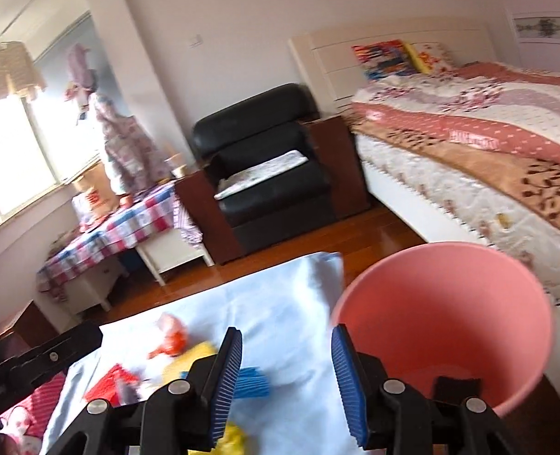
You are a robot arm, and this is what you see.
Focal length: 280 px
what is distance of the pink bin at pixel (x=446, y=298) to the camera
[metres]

0.313

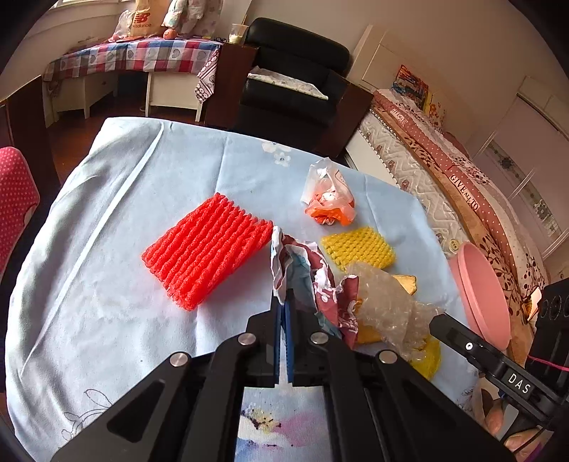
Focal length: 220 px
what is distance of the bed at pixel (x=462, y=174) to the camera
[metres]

0.633

